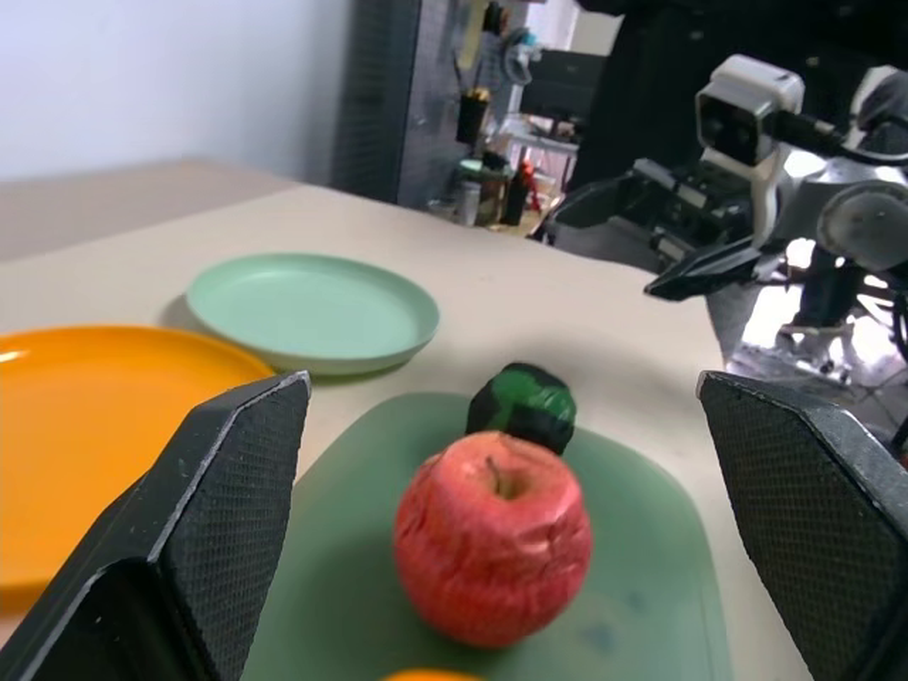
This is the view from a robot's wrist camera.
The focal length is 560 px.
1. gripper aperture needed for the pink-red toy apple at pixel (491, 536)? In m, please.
0.074m
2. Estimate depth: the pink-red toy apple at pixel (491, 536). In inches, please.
7.4in
